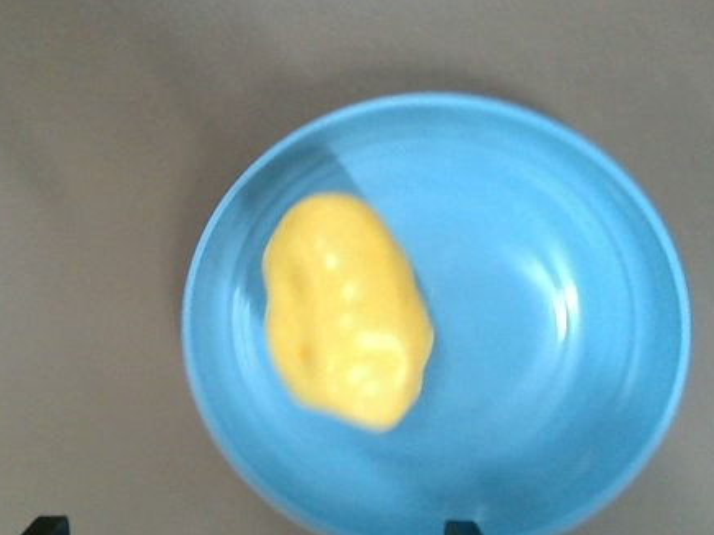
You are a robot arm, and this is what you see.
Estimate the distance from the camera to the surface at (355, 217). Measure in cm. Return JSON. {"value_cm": 21.8}
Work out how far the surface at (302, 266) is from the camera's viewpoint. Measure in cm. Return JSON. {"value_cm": 21.9}
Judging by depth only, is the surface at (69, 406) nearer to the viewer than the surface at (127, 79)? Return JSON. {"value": false}
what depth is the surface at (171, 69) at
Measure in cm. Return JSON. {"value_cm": 25.9}
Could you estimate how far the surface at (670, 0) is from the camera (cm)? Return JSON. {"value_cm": 23.7}
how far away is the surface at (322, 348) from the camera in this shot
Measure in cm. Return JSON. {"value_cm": 22.1}
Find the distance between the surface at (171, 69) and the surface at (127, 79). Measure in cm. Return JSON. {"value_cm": 2.0}
